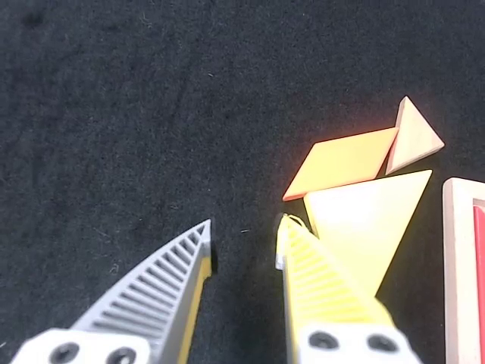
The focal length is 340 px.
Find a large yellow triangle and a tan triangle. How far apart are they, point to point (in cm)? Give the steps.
Large yellow triangle: pixel (361, 219), depth ≈ 16.9 cm
Tan triangle: pixel (417, 142), depth ≈ 18.5 cm
Gap across the image ≈ 5.3 cm
Depth gap = 18.5 - 16.9 = 1.6 cm
Total distance = sqrt(gap across the image^2 + depth gap^2) = sqrt(5.3^2 + 1.6^2) = 5.5 cm
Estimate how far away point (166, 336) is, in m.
0.083
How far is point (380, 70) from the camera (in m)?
0.207
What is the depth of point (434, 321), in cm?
15.7
